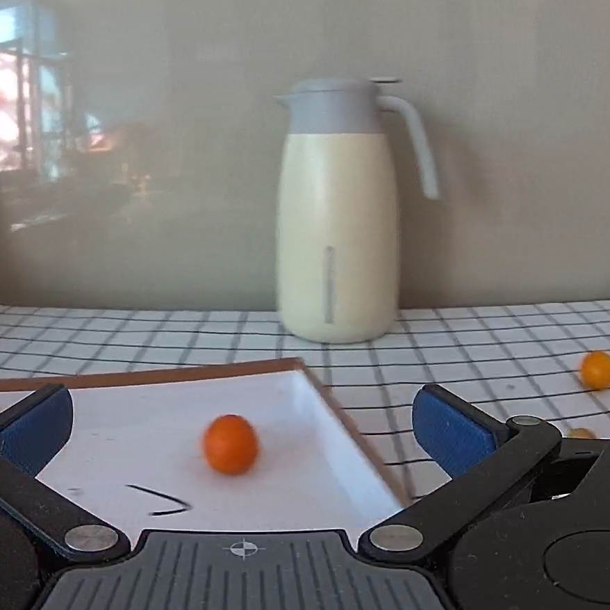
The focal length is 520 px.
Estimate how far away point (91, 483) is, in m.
0.308
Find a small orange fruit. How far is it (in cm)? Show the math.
Location: (231, 443)
Opposite edges: (201, 445), (259, 445)
Size in pixels = 259 − 201 = 58 px
Real size ≈ 3.7 cm
Depth = focal length × real size / size in pixels = 520 × 3.7 / 58 = 33.2 cm
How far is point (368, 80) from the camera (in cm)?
49.4
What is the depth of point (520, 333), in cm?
51.5
